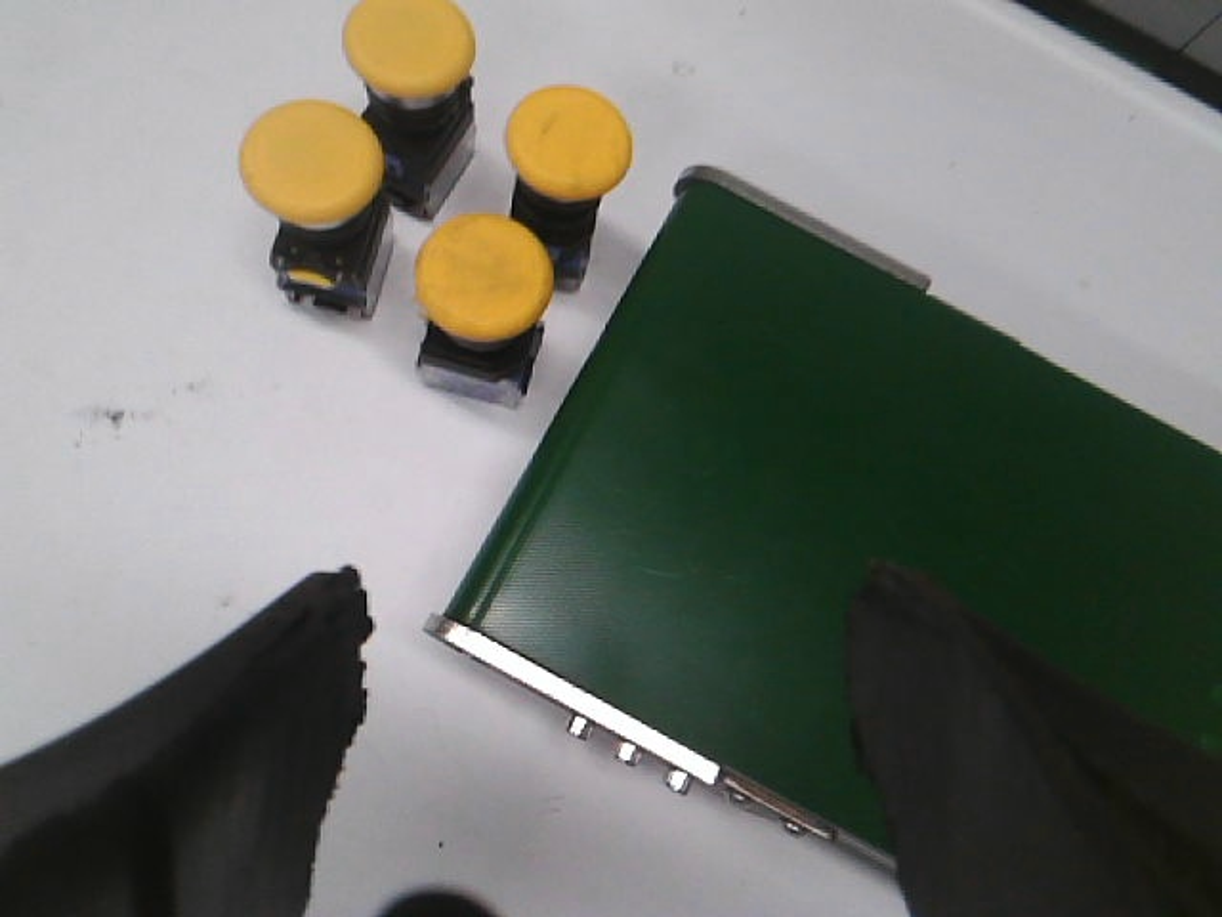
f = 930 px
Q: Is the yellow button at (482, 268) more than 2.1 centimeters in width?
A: Yes.
